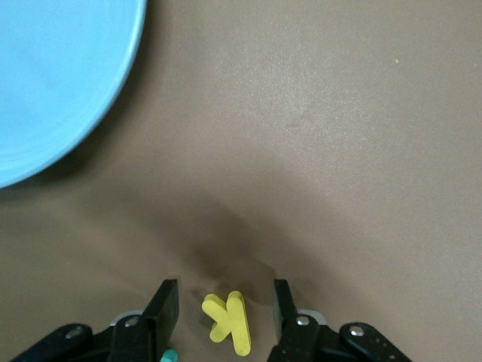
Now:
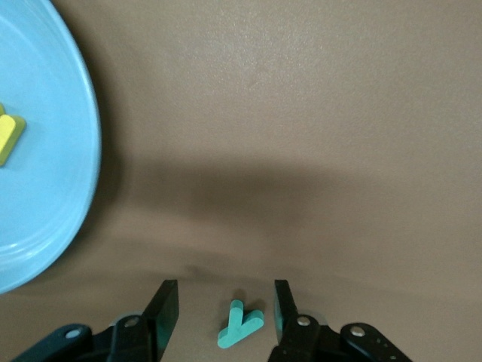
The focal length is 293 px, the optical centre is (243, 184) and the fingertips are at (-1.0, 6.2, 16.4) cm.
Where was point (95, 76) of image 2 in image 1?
[147, 36]
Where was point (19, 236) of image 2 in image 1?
out of view
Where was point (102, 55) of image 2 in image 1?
[165, 21]
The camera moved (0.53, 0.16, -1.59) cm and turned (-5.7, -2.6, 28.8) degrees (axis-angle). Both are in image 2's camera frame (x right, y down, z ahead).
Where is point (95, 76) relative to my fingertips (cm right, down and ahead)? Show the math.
Same point in image 1: (147, 36)
Lens distortion: small
Without the rotation = (147, 36) rotated by (5.7, 2.6, -28.8) degrees = (89, 67)
Disparity in y = 67 - 76 = -9 px, too small to triangulate
Depth ~ 16.1 cm
Right of the camera = (x - centre x) * depth / focal length = (95 - 243) * 16.1 / 293 = -8.1 cm
Down from the camera = (y - centre y) * depth / focal length = (76 - 184) * 16.1 / 293 = -5.9 cm
From the fingertips = (right, down, depth) - fingertips = (-8.1, -5.9, 16.1) - (-1.0, 6.2, 16.4) = (-7.1, -12.1, -0.3) cm
Would the fingertips close on that exact spot? no
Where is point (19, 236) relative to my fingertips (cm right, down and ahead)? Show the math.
Same point in image 1: out of view, so can't triangulate
Depth ~ 17.0 cm
Right of the camera ~ -13.2 cm
Down from the camera ~ 3.1 cm
From the fingertips = (right, down, depth) - fingertips = (-13.2, 3.1, 17.0) - (-1.0, 6.2, 16.4) = (-12.2, -3.1, 0.6) cm
Would the fingertips close on that exact spot? no
